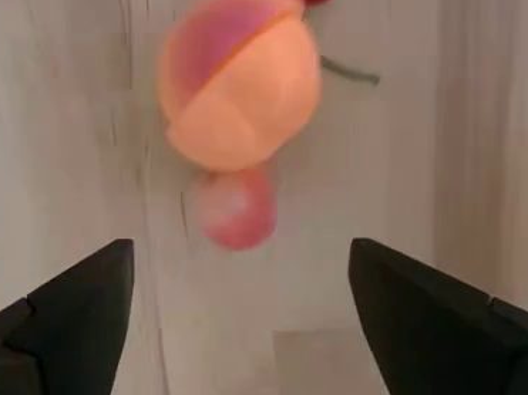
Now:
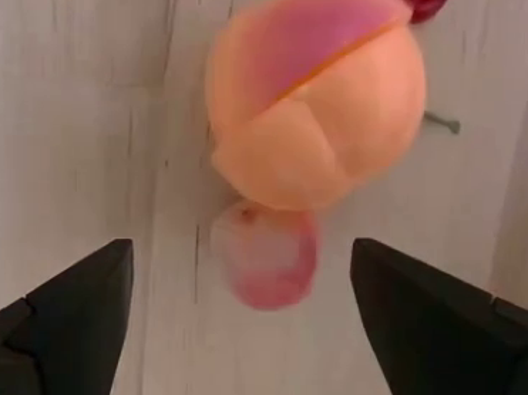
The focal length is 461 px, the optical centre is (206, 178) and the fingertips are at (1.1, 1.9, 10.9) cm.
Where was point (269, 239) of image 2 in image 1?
[232, 194]
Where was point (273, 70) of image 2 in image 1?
[193, 68]
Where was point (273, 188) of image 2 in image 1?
[217, 154]
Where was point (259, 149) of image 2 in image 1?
[197, 128]
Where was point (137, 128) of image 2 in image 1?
[118, 124]
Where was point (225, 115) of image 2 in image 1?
[169, 106]
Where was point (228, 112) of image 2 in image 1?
[171, 104]
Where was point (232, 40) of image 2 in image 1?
[166, 48]
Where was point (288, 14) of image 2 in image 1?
[200, 24]
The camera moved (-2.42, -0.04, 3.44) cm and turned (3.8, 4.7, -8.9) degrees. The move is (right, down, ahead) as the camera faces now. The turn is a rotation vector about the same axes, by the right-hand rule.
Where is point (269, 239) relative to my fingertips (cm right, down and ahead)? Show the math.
In image 1: (232, 194)
Lens distortion: small
Without the rotation = (232, 194) rotated by (-3.8, -4.7, 8.9) degrees = (189, 226)
Shift in x = 189 - 269 = -80 px
Pixels from centre = 189 - 206 = -17 px
Depth = (focal length * move right - pixels from centre * move ahead) / shift = (461 * (-2.42) - (-17) * 3.44) / (-80) = (-1115.62 - (-58.48)) / (-80) = -1057.14 / (-80) = 13.2 cm
Right of the camera = (x - centre x) * depth / focal length = (269 - 206) * 13.2 / 461 = 1.8 cm
Down from the camera = (y - centre y) * depth / focal length = (239 - 178) * 13.2 / 461 = 1.7 cm
Offset = (right, down, depth) - fingertips = (1.8, 1.7, 13.2) - (1.1, 1.9, 10.9) = (0.7, -0.2, 2.3) cm
Between the fingers? no
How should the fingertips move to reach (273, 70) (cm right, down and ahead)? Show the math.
In image 1: (193, 68)
Lens distortion: small
Without the rotation = (193, 68) rotated by (-3.8, -4.7, 8.9) degrees = (170, 96)
Shift in x = 170 - 273 = -103 px
Pixels from centre = 170 - 206 = -36 px
Depth = (focal length * move right - pixels from centre * move ahead) / shift = (461 * (-2.42) - (-36) * 3.44) / (-103) = (-1115.62 - (-123.84)) / (-103) = -991.78 / (-103) = 9.6 cm
Right of the camera = (x - centre x) * depth / focal length = (273 - 206) * 9.6 / 461 = 1.4 cm
Down from the camera = (y - centre y) * depth / focal length = (70 - 178) * 9.6 / 461 = -2.2 cm
Offset = (right, down, depth) - fingertips = (1.4, -2.2, 9.6) - (1.1, 1.9, 10.9) = (0.3, -4.1, -1.3) cm
Between the fingers? no
